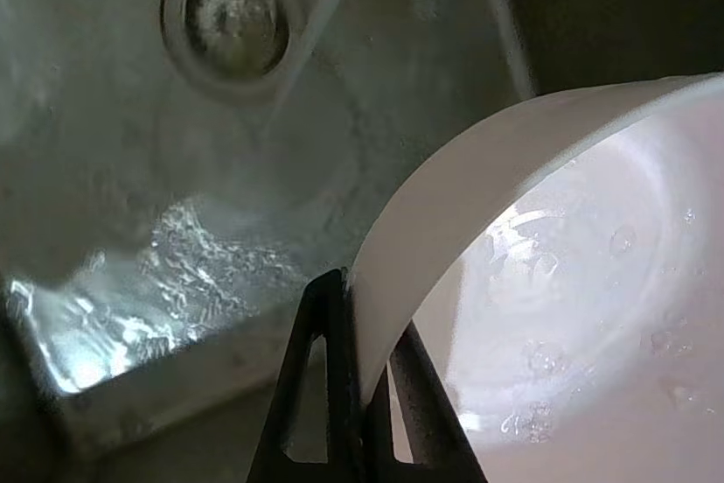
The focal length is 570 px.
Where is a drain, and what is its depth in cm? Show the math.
Pixel: (228, 32)
Opposite edges: (166, 47), (289, 47)
Apparent size = 289 − 166 = 123 px
Physical size ≈ 9.9 cm
Depth = focal length × physical size / apparent size = 570 × 9.9 / 123 = 45.9 cm
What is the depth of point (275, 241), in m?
0.46
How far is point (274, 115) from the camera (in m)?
0.46
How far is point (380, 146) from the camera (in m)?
0.49
